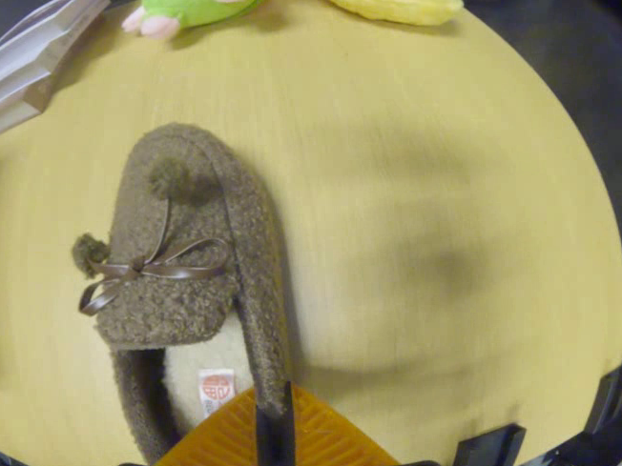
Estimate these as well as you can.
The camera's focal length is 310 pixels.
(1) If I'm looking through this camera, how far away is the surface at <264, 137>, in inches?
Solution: 8.5
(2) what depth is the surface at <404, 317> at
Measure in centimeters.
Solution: 17.6
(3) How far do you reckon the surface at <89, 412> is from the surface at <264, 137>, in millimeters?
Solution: 265
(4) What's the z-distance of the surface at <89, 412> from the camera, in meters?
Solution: 0.144
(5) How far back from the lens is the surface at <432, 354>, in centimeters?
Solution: 16.9
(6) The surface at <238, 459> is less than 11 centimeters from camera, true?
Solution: Yes
